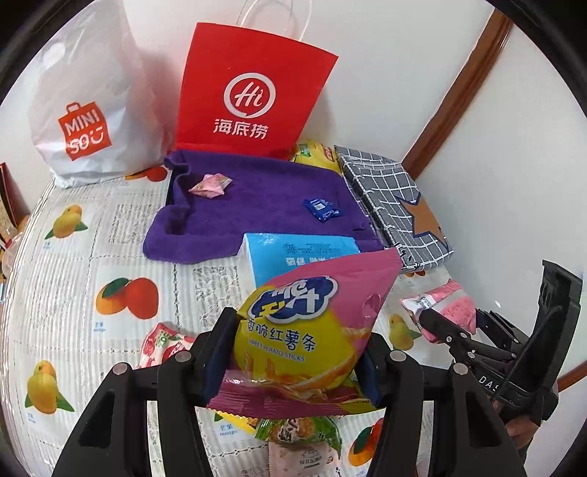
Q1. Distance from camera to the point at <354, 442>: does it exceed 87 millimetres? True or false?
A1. True.

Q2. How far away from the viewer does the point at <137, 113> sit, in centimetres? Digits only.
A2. 23.1

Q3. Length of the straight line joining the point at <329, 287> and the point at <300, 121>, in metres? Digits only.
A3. 0.367

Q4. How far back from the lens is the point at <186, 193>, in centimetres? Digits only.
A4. 29.8

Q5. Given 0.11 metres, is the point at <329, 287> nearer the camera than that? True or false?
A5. True.

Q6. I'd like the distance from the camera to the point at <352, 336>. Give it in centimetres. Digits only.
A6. 7.9

